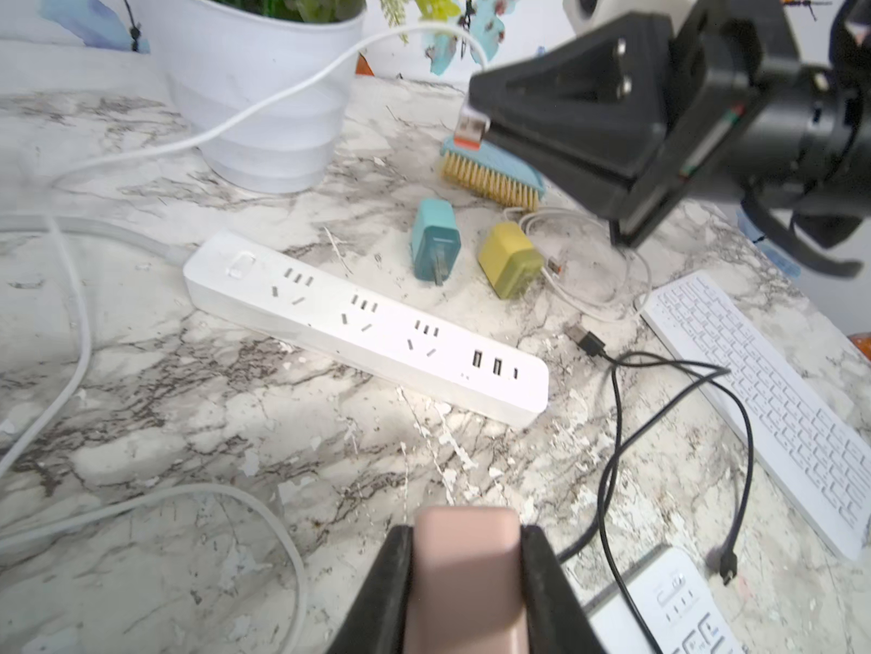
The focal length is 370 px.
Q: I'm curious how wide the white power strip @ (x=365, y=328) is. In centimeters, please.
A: About 4.6 cm.
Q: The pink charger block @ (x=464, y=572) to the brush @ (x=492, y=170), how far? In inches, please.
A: About 15.1 in.
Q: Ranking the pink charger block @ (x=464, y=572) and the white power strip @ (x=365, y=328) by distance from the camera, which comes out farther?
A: The white power strip.
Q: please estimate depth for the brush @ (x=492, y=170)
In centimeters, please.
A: About 39.3 cm.
